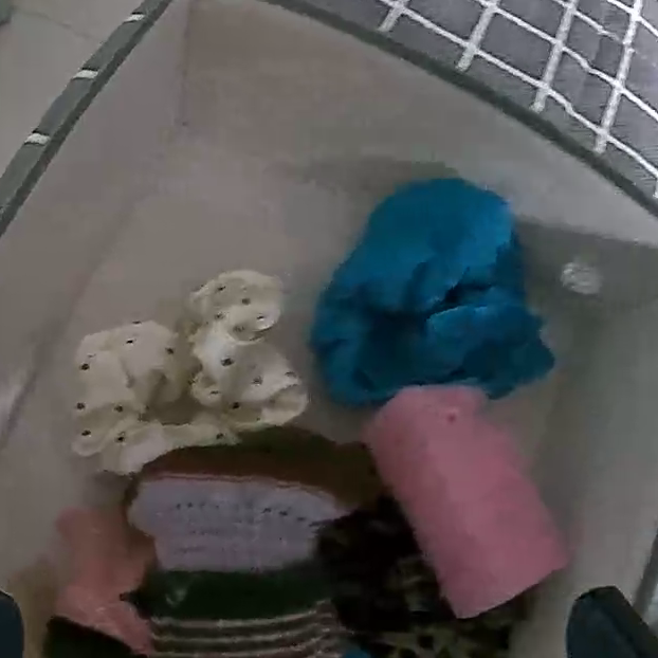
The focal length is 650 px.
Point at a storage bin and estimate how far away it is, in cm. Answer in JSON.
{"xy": [206, 36], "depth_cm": 19.0}
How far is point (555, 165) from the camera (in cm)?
18.6
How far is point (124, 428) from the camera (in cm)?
20.4
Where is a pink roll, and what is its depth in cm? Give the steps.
Pixel: (465, 507)
Edges: (412, 388), (520, 593)
Span in the image = sqrt((520 - 412)^2 + (593 - 388)^2) = 232 px
Physical span ≈ 6.9 cm
Distance = focal length * physical span / span in the image = 650 * 6.9 / 232 = 19.3 cm
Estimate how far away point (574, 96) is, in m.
0.292
